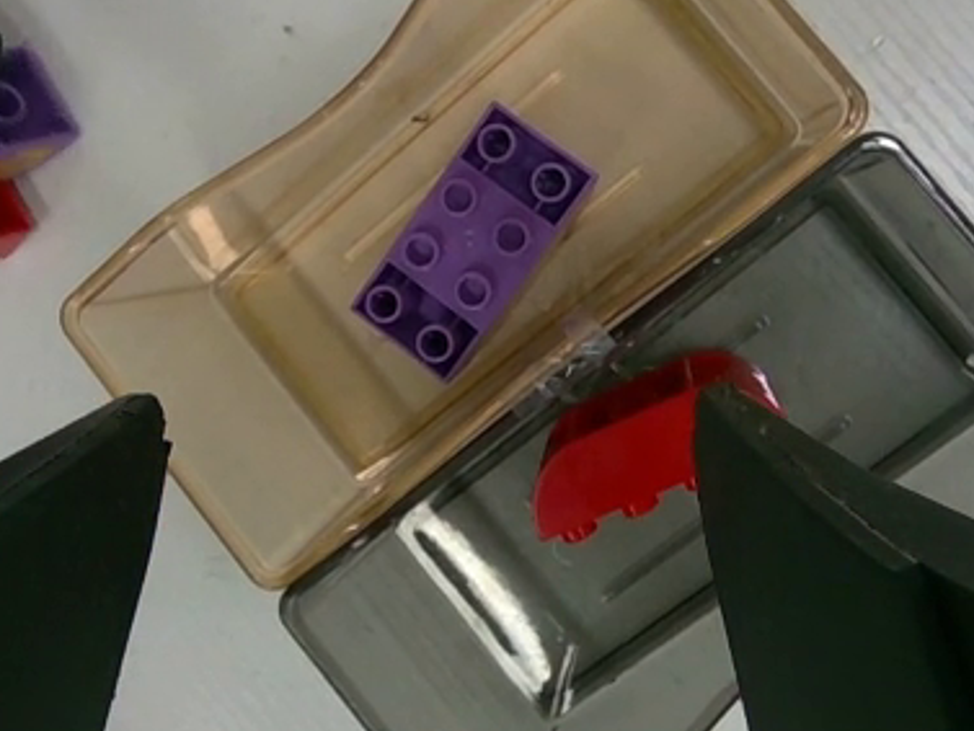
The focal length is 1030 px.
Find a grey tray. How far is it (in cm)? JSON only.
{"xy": [536, 680], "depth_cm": 27.3}
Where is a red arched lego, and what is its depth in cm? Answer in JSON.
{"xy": [621, 448], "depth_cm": 22.9}
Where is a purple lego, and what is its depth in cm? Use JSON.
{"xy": [476, 236], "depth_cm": 24.6}
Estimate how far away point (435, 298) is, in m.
0.252
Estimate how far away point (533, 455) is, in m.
0.269
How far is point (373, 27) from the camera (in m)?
0.270
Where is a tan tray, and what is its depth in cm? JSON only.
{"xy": [592, 3], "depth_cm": 25.7}
